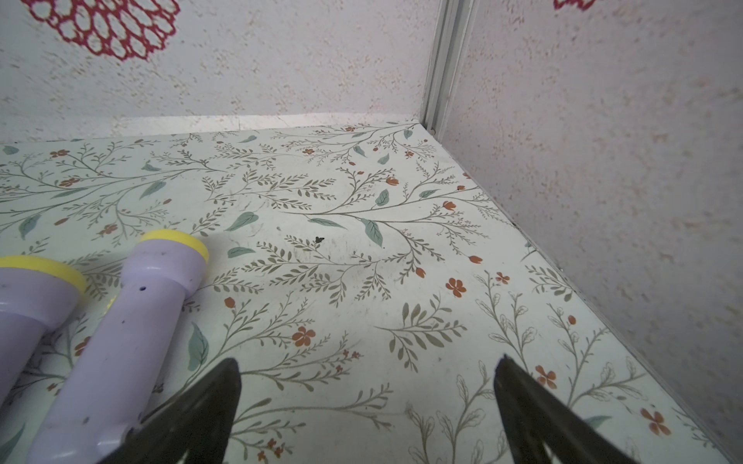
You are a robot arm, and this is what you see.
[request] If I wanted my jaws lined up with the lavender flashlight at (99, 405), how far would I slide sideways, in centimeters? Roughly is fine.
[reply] left 13cm
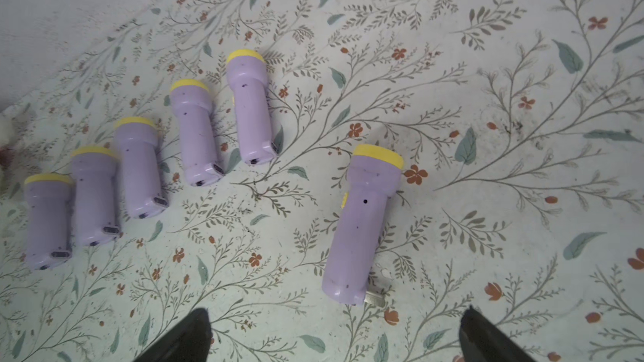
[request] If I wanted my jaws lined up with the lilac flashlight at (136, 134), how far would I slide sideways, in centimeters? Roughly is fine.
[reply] left 26cm
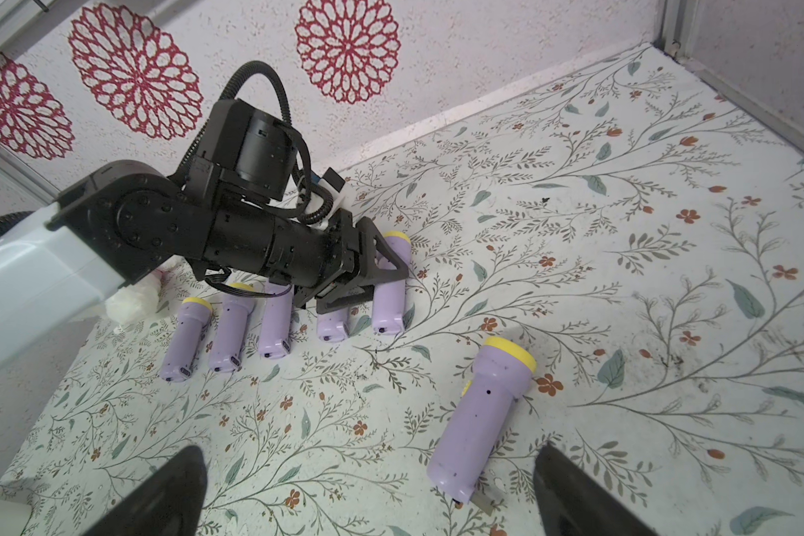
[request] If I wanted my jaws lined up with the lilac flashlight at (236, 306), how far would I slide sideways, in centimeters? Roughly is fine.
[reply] left 20cm
